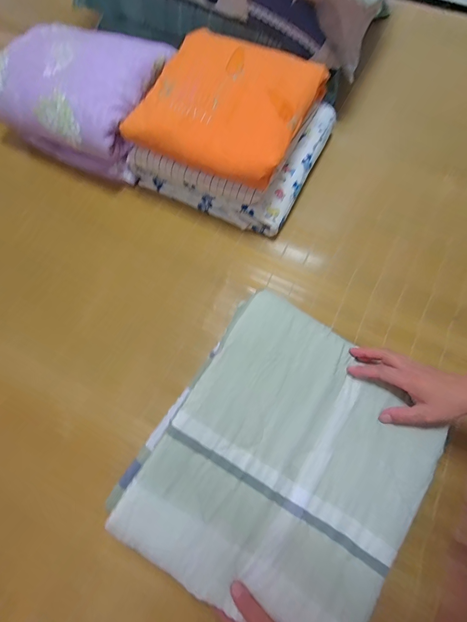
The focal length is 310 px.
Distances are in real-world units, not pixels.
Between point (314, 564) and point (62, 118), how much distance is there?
0.861 meters

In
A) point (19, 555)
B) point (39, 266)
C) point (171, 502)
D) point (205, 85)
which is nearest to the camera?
point (171, 502)

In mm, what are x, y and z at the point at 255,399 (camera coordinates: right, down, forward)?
(31, 125, 436)

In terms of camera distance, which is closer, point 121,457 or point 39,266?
point 121,457

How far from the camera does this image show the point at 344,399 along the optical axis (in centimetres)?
44.8

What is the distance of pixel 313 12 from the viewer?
2.026 feet

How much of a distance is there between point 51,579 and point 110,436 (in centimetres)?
21.6

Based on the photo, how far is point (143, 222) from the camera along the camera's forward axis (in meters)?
0.684

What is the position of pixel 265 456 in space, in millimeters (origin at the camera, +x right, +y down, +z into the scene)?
(44, 198, 418)

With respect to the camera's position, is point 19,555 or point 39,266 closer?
point 19,555

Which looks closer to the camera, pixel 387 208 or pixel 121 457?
pixel 121 457

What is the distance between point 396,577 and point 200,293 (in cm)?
56.3

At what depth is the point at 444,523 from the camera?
488mm

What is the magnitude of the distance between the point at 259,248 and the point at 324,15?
472mm

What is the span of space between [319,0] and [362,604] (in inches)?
38.02

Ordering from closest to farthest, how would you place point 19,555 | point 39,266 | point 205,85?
point 19,555 < point 205,85 < point 39,266

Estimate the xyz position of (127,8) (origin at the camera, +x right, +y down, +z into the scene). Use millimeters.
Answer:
(-268, -767, 781)

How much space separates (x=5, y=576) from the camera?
18.84 inches

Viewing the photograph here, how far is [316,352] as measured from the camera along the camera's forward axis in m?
0.473

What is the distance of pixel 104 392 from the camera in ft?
1.831

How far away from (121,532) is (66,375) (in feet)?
0.997

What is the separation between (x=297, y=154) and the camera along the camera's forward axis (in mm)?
652

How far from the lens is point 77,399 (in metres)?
0.566
